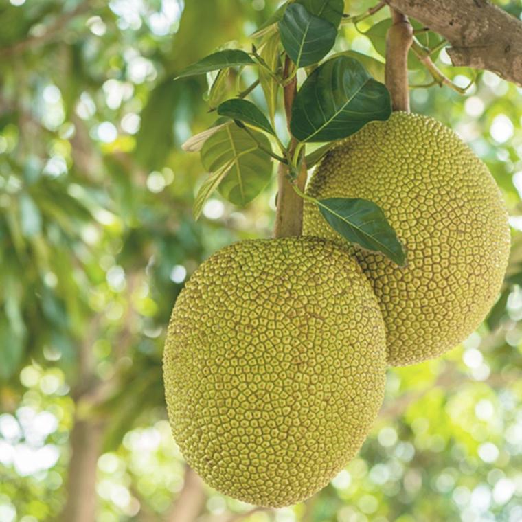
- the fruit stalk at (x=284, y=176) estimated length: 0.2 metres
- the green leaf at (x=338, y=101) aperture needed: 0.1 metres
- camera range to the fruit stalk at (x=284, y=176): 1.5 metres
